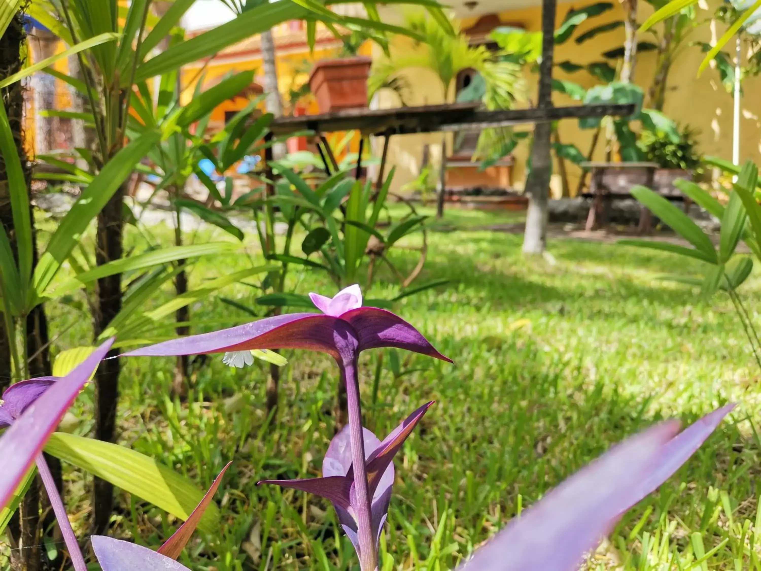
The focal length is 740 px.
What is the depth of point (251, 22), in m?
1.134
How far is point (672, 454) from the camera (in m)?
0.689
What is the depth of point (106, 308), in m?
1.192
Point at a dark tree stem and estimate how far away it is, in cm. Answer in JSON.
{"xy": [107, 366], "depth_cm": 117.1}
